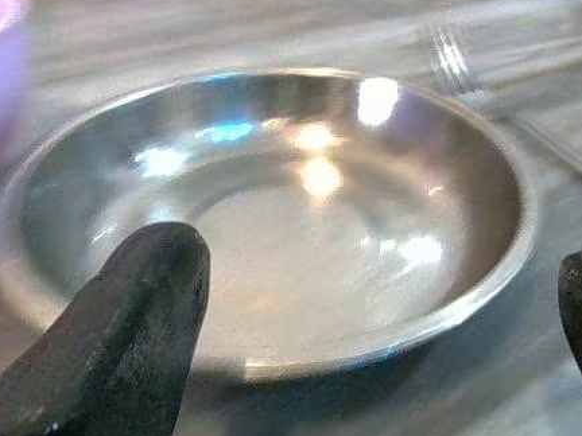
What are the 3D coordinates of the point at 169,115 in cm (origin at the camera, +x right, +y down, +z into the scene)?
(-4.7, -4.0, 22.1)

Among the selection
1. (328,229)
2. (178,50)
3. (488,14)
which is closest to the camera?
(328,229)

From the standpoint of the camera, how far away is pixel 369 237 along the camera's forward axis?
19.2cm

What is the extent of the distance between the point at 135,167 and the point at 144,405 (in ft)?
0.47

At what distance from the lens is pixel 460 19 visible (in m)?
0.40

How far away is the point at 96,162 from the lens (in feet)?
0.64

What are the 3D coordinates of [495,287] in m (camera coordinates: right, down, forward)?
(0.052, 0.018, 0.134)

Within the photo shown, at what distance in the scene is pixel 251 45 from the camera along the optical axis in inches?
14.28

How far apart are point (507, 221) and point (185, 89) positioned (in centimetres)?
13.5

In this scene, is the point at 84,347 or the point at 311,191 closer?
the point at 84,347

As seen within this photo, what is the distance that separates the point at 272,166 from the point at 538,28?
274 mm

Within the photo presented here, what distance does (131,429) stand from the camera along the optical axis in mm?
71

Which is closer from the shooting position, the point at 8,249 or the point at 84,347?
the point at 84,347

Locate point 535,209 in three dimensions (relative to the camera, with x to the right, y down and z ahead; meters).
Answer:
(0.075, -0.003, 0.161)

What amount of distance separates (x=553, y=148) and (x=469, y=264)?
0.11 meters

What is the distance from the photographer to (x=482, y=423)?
0.446 ft

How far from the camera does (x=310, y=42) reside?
0.36 m

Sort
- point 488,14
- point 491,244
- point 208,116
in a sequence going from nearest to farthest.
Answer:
point 491,244, point 208,116, point 488,14

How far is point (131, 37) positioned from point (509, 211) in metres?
0.30

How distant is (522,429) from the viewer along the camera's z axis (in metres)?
0.13

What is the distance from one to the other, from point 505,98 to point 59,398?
0.28 meters

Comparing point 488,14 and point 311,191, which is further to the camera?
point 488,14

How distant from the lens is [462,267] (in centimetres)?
16.9
